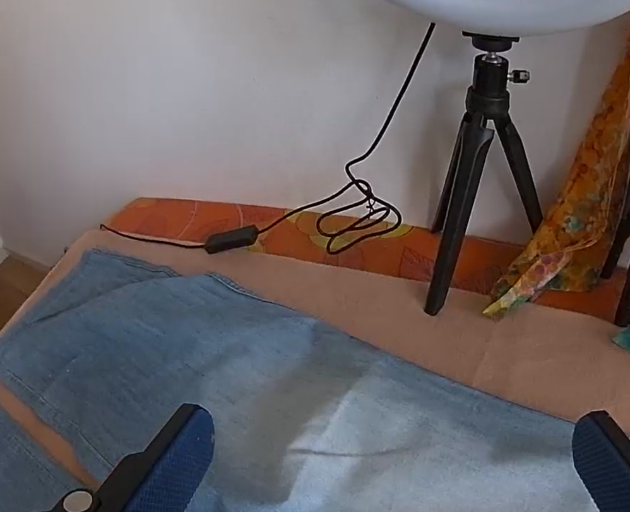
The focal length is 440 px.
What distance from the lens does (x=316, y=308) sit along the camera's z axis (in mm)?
396

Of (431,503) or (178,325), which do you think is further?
(178,325)

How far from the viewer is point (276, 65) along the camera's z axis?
0.391 m

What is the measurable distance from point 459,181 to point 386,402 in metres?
0.170

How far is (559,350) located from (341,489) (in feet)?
0.662

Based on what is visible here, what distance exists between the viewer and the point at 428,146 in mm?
380

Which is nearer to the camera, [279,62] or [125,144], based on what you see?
[279,62]

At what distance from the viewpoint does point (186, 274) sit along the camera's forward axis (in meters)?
0.480

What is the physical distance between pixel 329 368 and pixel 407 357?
64 mm

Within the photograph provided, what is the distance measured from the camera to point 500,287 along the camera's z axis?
0.357 metres

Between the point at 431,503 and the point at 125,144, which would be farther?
the point at 125,144

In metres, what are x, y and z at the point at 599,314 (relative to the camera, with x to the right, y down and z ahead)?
(0.244, 0.048, 0.315)

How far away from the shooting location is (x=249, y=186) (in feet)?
1.728

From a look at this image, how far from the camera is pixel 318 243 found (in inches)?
18.34

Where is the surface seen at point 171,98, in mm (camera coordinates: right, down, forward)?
(-175, -187, 479)

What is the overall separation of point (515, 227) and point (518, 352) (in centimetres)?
12.6

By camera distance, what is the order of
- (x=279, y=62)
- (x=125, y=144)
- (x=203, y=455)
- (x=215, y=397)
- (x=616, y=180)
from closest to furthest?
(x=203, y=455) < (x=616, y=180) < (x=215, y=397) < (x=279, y=62) < (x=125, y=144)

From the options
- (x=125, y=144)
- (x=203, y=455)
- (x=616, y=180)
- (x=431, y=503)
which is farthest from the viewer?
(x=125, y=144)

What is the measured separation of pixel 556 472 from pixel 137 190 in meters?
0.653

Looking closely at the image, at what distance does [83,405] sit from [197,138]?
1.070 feet

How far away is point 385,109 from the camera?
0.374 metres

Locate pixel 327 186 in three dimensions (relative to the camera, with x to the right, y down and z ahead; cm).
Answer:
(1.2, -7.5, 47.1)

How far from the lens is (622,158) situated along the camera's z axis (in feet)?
0.838
